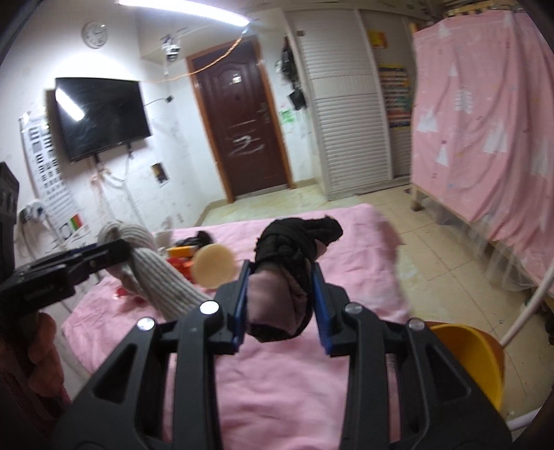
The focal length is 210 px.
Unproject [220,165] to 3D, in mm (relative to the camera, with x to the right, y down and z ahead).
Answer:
(-753, -651, 2541)

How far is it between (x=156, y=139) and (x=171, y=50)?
89.5cm

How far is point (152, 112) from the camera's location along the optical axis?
5.321ft

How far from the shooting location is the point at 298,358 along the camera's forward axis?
0.167 metres

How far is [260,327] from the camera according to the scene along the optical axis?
0.087 meters

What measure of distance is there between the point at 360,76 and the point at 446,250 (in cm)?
166.4

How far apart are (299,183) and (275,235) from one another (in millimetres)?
2633

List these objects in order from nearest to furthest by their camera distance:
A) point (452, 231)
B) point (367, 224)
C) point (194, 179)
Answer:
1. point (367, 224)
2. point (452, 231)
3. point (194, 179)

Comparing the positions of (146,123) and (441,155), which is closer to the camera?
(441,155)

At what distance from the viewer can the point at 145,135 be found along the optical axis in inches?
55.77

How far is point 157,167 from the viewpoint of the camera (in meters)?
1.689

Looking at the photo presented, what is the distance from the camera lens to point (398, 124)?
1.823m

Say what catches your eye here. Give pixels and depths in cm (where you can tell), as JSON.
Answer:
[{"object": "round beige brush", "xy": [215, 267], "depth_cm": 29.3}, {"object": "yellow bin", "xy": [474, 360]}]

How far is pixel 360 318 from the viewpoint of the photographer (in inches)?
2.76

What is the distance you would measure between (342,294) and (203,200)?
2756mm

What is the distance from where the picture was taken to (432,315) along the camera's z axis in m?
0.777

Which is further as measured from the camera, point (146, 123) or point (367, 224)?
point (146, 123)

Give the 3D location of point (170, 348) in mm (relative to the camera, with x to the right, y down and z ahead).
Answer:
(-42, 50, 62)
